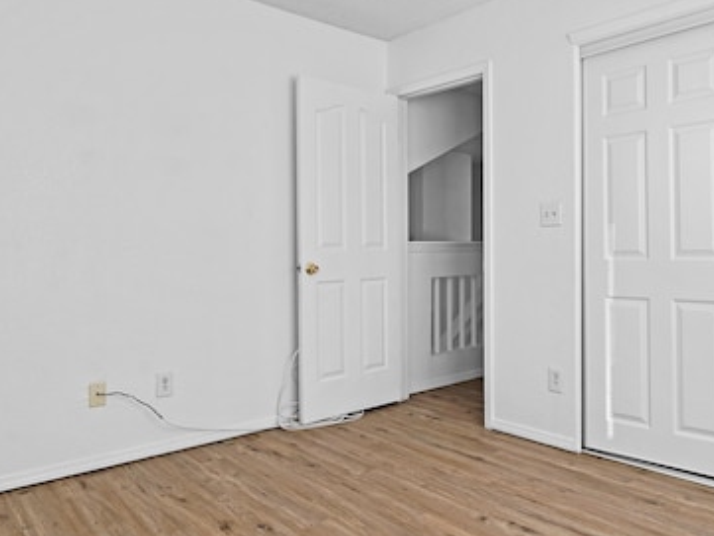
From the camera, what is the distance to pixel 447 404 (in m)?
3.87

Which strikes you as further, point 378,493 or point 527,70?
point 527,70

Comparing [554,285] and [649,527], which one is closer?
[649,527]

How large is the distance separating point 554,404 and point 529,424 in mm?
215

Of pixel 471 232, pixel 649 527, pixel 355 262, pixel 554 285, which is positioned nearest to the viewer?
pixel 649 527

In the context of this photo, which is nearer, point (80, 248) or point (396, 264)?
point (80, 248)

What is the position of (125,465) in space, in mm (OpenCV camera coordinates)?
(-1085, 941, 2989)

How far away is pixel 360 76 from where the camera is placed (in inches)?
152

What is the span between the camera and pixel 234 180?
335cm

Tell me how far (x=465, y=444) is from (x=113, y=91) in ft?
8.13

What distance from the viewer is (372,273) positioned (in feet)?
12.3

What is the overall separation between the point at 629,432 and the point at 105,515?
2.28m

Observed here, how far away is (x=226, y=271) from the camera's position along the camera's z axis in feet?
10.9

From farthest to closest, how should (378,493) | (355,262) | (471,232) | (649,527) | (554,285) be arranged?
(471,232) → (355,262) → (554,285) → (378,493) → (649,527)

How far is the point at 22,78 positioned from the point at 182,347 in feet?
4.72

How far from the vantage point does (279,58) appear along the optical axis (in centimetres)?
350

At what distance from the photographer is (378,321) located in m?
3.78

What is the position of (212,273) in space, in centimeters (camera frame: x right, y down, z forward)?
(-76, 3, 329)

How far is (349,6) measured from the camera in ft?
11.2

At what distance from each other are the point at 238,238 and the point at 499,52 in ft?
5.86

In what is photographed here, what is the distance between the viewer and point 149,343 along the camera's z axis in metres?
3.09

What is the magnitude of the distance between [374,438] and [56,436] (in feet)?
4.92

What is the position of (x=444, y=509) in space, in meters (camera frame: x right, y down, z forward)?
(0.35, 0.94, 2.29)
